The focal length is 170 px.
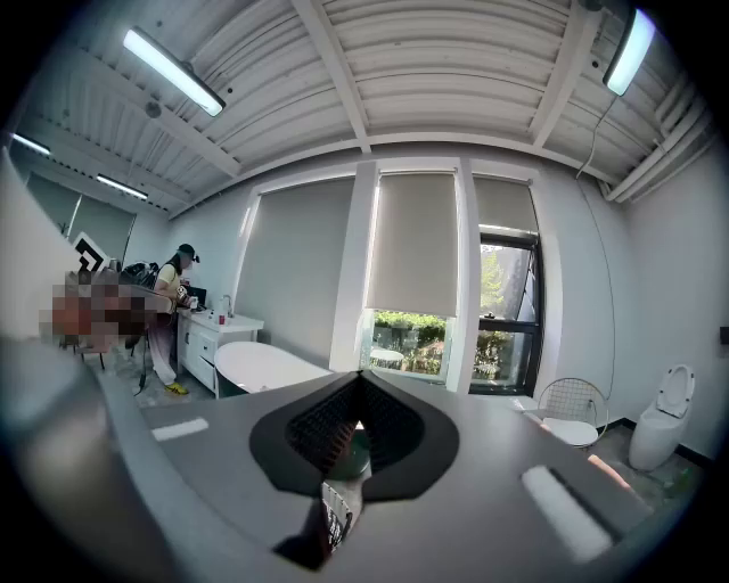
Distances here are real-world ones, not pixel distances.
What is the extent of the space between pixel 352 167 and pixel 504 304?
212.5 centimetres

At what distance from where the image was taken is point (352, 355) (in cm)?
133.5

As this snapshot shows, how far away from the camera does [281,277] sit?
5.991 ft

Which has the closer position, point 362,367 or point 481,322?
point 481,322

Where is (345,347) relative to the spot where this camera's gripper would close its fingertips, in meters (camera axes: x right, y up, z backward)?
(-0.124, -0.433, -1.251)

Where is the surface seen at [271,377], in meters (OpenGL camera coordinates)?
(-0.801, -0.793, -1.331)

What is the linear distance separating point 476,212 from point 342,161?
4.796ft

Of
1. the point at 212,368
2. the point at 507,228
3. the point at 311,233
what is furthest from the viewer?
the point at 311,233

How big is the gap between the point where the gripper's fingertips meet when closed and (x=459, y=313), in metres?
1.429

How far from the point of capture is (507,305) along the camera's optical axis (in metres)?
1.398

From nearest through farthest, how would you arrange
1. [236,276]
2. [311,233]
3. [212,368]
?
[212,368]
[311,233]
[236,276]

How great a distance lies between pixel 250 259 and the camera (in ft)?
6.634

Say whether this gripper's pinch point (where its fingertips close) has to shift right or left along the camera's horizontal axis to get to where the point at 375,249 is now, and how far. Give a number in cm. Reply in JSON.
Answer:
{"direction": "right", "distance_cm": 13.4}

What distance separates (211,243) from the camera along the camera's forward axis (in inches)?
86.47

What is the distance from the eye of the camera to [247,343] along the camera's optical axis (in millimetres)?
1313

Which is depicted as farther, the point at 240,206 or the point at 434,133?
the point at 240,206

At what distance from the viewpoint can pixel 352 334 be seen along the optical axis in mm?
1360

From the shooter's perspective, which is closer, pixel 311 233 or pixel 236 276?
pixel 311 233

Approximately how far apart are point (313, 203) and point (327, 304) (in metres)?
1.202

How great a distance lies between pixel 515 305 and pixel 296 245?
239.3 cm

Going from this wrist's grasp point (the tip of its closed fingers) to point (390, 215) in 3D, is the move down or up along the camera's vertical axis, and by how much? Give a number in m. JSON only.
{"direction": "up", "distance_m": 0.763}

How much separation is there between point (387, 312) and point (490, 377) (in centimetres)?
122.0

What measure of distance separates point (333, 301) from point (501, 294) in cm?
166.2

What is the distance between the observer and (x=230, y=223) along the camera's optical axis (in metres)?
2.094

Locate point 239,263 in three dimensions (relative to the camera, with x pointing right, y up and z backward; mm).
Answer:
(-1654, 337, -2042)

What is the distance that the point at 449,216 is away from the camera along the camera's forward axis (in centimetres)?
143.9

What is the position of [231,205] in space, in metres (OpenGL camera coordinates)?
(-2.038, 1.303, -2.171)
